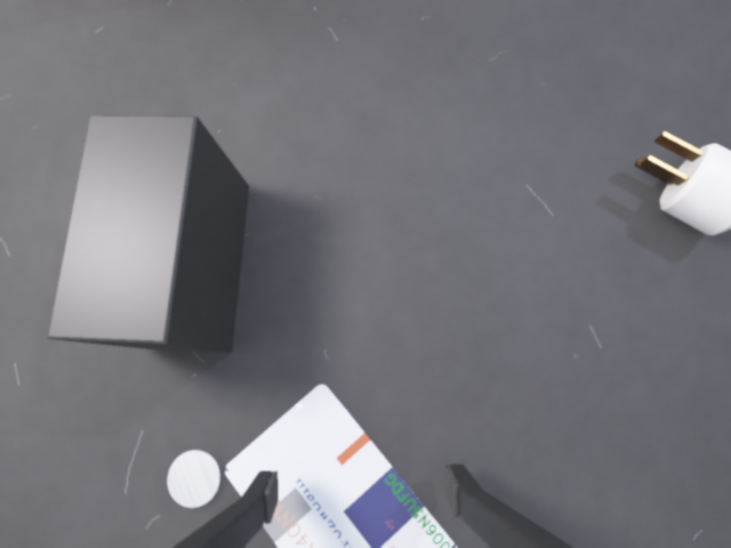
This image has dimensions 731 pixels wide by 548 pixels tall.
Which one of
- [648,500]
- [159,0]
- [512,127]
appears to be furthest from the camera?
[159,0]

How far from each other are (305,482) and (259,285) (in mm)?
85

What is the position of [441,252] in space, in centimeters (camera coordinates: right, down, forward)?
(3.4, -0.9, 20.3)

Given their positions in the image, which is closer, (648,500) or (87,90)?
(648,500)

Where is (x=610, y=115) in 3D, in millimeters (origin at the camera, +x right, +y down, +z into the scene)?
(115, -74, 212)

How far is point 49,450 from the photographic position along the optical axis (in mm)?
193

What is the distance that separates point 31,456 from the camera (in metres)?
0.193

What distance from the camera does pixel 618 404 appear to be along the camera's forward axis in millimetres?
185

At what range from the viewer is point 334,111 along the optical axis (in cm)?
22.1

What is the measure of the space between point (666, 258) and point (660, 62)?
0.319ft

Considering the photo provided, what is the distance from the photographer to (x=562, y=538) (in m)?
0.176

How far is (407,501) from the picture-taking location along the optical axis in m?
0.181

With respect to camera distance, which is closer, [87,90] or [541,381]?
[541,381]

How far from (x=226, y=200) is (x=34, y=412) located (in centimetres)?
12.6

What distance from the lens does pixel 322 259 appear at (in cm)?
20.5

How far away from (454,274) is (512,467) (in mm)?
82

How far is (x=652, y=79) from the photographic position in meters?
0.215
